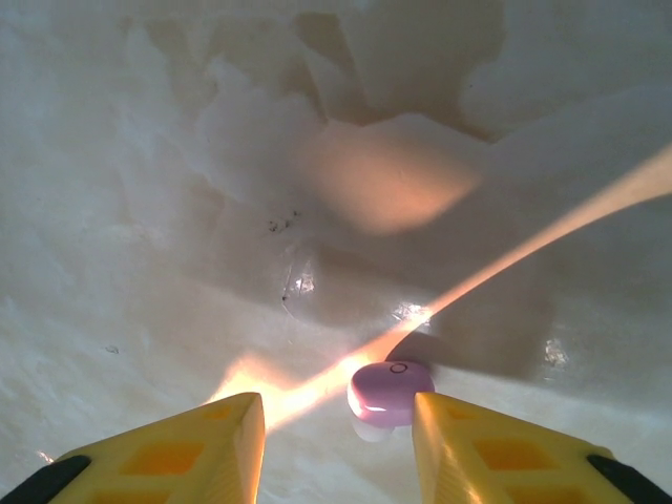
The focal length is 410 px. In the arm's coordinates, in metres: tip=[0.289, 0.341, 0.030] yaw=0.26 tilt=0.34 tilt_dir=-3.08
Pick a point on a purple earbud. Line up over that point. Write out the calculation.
Purple earbud: pixel (391, 393)
Going straight down, the gripper lands at: (350, 386)
Offset right in the picture ≈ 0.010 m
Offset up in the picture ≈ 0.002 m
Picture right, in the arm's axes = (cos(yaw), sin(yaw)) = (cos(0.26), sin(0.26)) = (0.966, 0.257)
Picture up, in the arm's axes = (-sin(yaw), cos(yaw)) = (-0.257, 0.966)
Move = offset right × picture right + offset up × picture up = 0.010 × (0.966, 0.257) + 0.002 × (-0.257, 0.966) = (0.009, 0.005) m
Target = tip + move = (0.289, 0.341) + (0.009, 0.005) = (0.298, 0.346) m
Length of the move = √(0.009² + 0.005²) = 0.010 m
Lined up before moving (within 0.02 m)? 0.010 < 0.02, so yes
